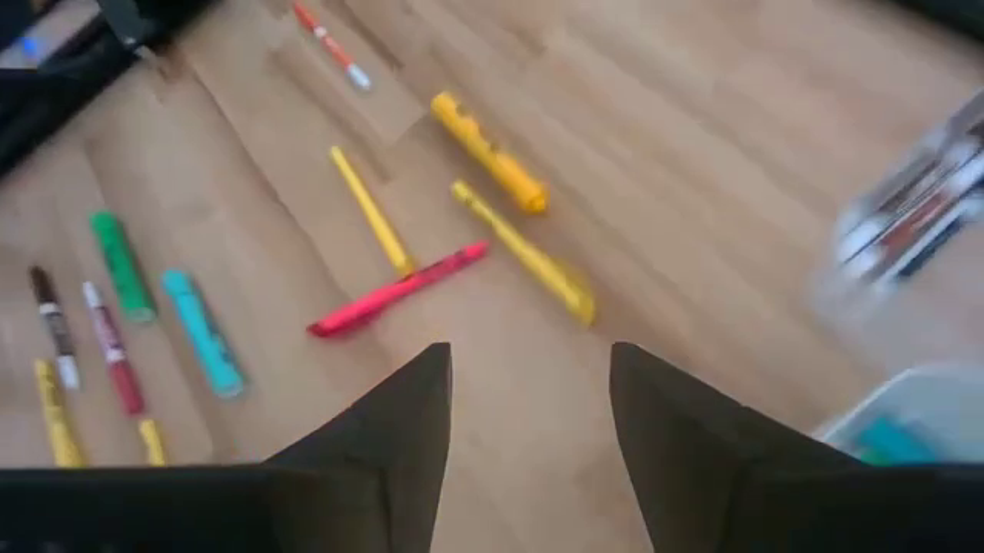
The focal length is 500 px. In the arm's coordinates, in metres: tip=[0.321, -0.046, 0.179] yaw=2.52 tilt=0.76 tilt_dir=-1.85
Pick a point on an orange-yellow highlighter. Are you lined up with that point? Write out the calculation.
Orange-yellow highlighter: pixel (491, 151)
Going straight down, the gripper lands at: (609, 422)
Offset right in the picture ≈ -0.063 m
Offset up in the picture ≈ 0.179 m
Picture right, in the arm's axes = (cos(yaw), sin(yaw)) = (cos(2.52), sin(2.52)) = (-0.813, 0.582)
Picture up, in the arm's axes = (-sin(yaw), cos(yaw)) = (-0.582, -0.813)
Move = offset right × picture right + offset up × picture up = -0.063 × (-0.813, 0.582) + 0.179 × (-0.582, -0.813) = (-0.053, -0.182) m
Target = tip + move = (0.321, -0.046) + (-0.053, -0.182) = (0.268, -0.228) m
Length of the move = √((-0.053)² + (-0.182)²) = 0.190 m
Lined up (within 0.02 m)? 0.190 ≥ 0.02, so no
